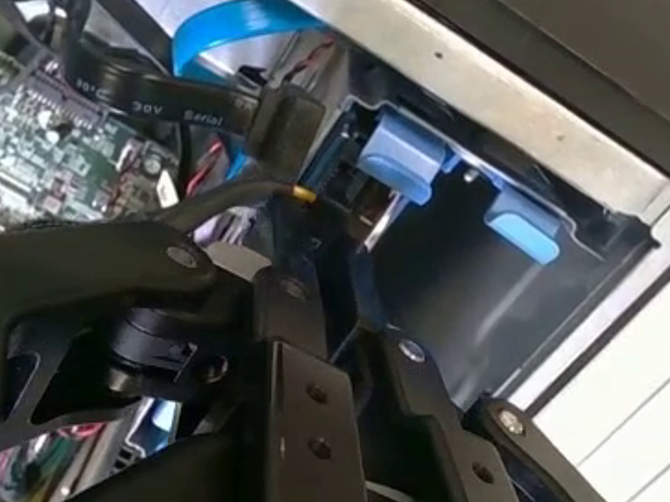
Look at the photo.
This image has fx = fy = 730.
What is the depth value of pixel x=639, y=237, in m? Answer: 0.154 m.
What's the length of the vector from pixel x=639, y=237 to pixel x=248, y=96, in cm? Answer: 8.7 cm.
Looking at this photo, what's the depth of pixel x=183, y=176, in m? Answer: 0.254 m.
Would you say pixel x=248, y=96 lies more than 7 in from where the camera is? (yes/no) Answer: No.
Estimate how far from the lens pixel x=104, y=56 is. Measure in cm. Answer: 11.0 cm.
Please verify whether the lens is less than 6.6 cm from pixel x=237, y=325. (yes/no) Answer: No.
